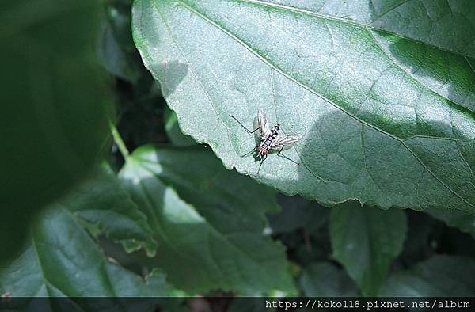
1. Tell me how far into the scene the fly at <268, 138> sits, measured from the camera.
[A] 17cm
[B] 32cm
A
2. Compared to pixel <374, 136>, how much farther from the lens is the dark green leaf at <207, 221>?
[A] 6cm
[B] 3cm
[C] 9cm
A
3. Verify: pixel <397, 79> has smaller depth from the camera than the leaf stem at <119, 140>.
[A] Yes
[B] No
A
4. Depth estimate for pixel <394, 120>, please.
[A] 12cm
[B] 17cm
B
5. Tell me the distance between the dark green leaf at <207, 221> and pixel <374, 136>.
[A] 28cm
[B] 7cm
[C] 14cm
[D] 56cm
B
